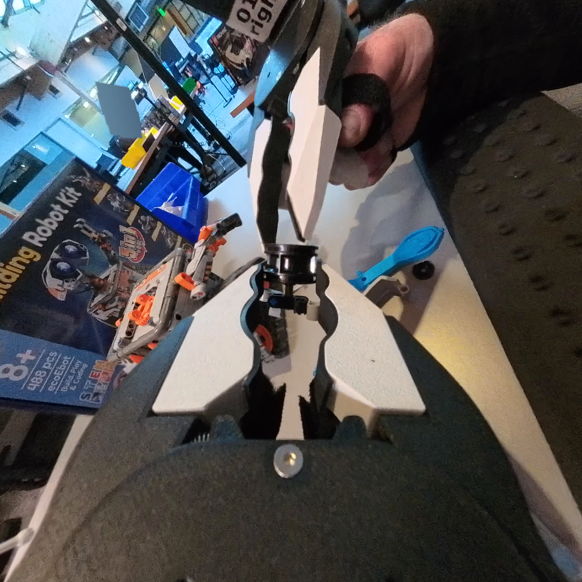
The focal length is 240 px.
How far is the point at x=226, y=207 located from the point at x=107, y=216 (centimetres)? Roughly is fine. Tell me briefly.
Around 22 cm, point to point.
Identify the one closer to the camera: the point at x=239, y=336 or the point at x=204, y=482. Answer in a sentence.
The point at x=204, y=482 is closest.
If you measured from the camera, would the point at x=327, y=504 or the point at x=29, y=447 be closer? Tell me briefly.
the point at x=327, y=504
